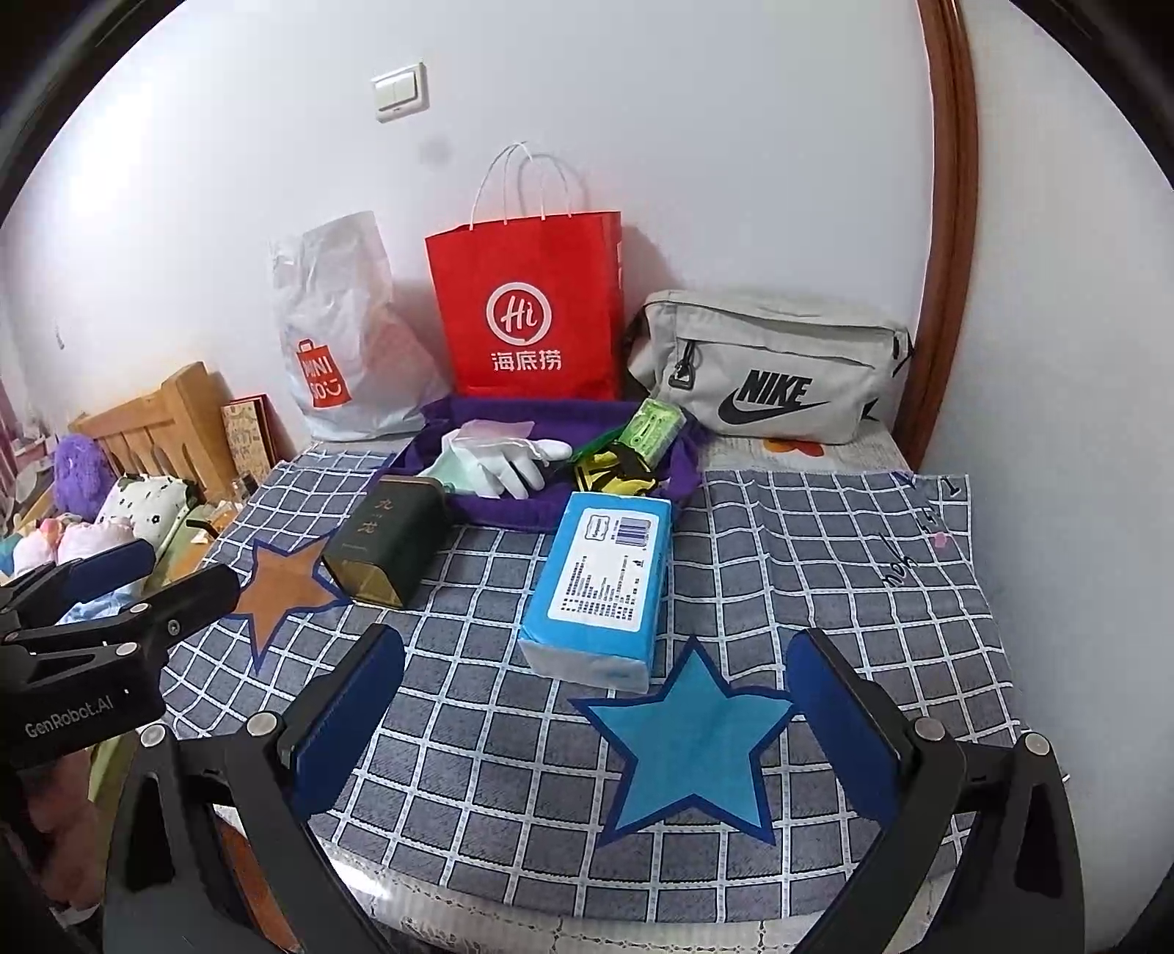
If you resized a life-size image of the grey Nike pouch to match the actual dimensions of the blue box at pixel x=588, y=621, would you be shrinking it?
yes

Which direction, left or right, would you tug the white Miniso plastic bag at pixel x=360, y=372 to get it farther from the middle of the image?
left

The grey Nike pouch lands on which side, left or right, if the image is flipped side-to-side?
left

